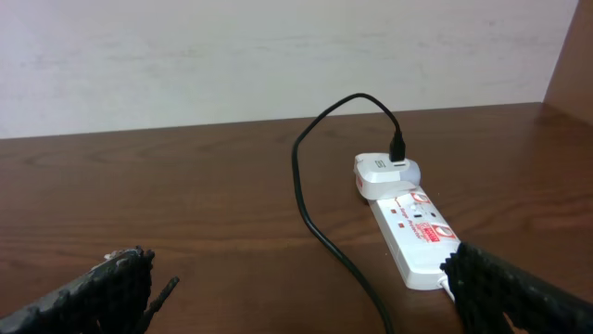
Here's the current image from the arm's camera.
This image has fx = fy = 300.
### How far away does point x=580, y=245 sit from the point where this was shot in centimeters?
30.8 cm

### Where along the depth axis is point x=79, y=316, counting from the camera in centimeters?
6.4 cm

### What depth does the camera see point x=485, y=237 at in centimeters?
32.4 cm

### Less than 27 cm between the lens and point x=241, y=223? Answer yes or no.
no

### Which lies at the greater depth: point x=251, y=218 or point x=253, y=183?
point x=253, y=183

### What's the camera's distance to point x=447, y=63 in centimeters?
59.0 cm

